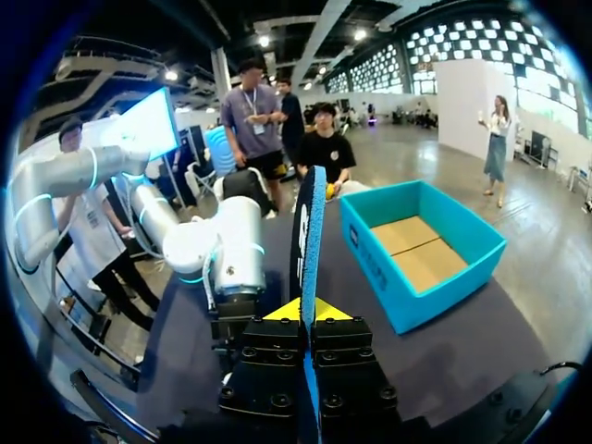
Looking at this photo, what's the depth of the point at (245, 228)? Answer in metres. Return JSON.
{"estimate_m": 0.351}
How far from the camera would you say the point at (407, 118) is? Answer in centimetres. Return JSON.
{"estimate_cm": 563.0}
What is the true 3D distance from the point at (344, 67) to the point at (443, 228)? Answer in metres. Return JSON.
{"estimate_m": 7.898}
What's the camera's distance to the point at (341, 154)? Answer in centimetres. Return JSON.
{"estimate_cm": 156.6}
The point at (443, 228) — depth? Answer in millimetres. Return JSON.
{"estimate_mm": 492}
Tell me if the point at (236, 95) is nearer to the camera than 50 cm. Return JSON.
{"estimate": false}
